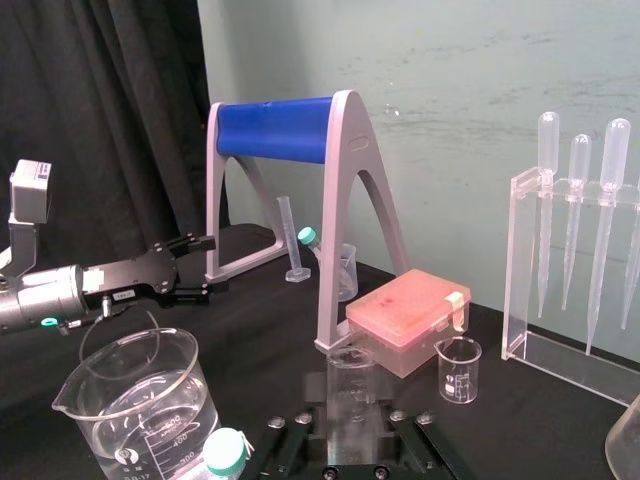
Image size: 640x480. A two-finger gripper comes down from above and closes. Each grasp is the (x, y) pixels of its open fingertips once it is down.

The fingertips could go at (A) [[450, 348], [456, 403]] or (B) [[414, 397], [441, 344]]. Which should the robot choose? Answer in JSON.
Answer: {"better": "A", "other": "slips"}

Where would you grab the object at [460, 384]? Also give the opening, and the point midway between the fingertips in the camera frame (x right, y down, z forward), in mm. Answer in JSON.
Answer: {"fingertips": [[424, 371], [493, 377]], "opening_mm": 61, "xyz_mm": [126, 120, 368]}

